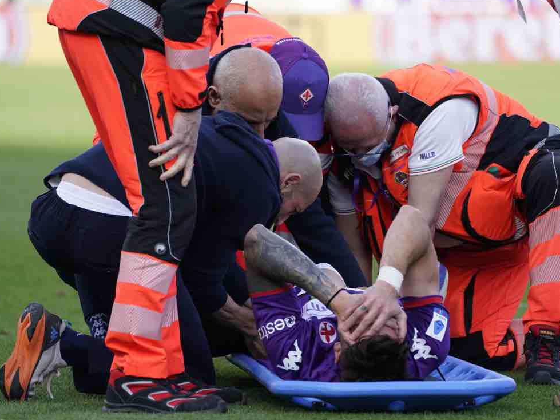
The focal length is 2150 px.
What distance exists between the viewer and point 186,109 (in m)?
7.63

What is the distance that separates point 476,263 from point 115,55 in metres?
4.55

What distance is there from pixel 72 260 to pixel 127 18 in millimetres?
1240

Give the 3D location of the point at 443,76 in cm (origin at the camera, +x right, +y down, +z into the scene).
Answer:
(84, -69, 1104)

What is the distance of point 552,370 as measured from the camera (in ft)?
31.4

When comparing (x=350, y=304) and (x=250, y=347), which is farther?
(x=250, y=347)

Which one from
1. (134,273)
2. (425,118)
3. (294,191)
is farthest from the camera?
(425,118)

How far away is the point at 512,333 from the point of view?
1090cm

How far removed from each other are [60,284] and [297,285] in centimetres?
744

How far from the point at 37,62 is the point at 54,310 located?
64751 millimetres

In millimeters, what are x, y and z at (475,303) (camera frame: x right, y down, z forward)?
(1045, 501, 11497)

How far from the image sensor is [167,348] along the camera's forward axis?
7879 millimetres

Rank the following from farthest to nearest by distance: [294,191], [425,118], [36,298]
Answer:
[36,298]
[425,118]
[294,191]

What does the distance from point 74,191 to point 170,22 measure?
1.20m

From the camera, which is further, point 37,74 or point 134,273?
point 37,74

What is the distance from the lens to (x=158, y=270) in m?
7.65

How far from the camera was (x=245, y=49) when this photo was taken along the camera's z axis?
8892 mm

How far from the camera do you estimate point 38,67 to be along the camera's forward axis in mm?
74024

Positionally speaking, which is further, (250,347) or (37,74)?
(37,74)

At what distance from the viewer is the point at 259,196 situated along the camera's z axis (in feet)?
27.2

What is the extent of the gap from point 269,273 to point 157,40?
108cm

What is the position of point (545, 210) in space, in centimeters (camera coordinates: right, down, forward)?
(124, 0, 1006)

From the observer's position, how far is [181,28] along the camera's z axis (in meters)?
7.37
